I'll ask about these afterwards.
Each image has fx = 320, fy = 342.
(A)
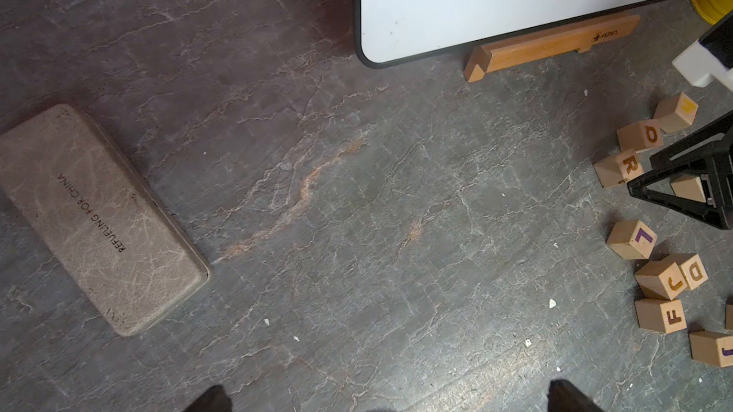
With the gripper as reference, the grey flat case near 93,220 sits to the left.
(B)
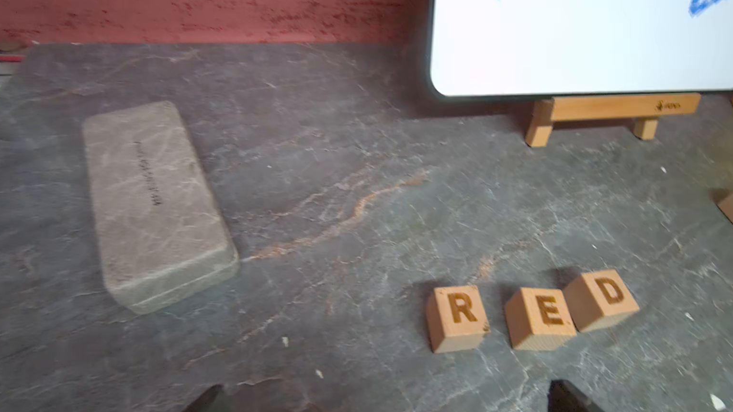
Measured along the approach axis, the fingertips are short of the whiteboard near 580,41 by 28.2cm.
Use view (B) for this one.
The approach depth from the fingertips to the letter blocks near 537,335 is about 8.4cm.
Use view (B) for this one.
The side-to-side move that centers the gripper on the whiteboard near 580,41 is 18.2cm right.
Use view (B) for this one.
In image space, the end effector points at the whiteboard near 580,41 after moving up.
